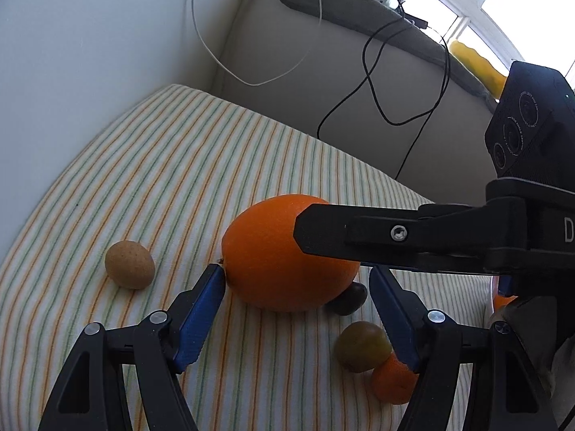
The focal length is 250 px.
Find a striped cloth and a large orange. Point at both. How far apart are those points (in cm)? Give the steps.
Striped cloth: at (168, 175), depth ~ 16.1 cm
Large orange: at (269, 273), depth ~ 10.3 cm
Gap across the image ~ 9.5 cm
Depth gap = 16.1 - 10.3 = 5.8 cm
Distance = sqrt(gap across the image**2 + depth gap**2) = sqrt(9.5**2 + 5.8**2) = 11.1 cm
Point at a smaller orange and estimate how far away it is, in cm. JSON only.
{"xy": [393, 382], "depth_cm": 10.8}
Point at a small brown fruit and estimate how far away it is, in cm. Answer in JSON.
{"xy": [128, 261], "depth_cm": 9.8}
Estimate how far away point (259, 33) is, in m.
0.34
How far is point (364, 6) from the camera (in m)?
0.29
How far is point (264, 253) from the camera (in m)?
0.10
